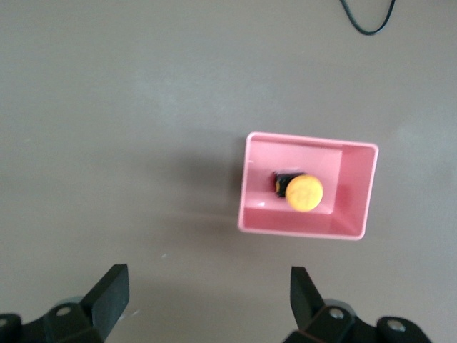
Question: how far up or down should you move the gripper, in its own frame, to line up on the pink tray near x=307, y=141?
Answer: up 7.7 centimeters

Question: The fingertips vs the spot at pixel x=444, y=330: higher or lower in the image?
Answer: higher

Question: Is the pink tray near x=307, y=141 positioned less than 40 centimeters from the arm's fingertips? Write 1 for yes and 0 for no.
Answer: 1

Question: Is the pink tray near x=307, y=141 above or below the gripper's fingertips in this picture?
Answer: above

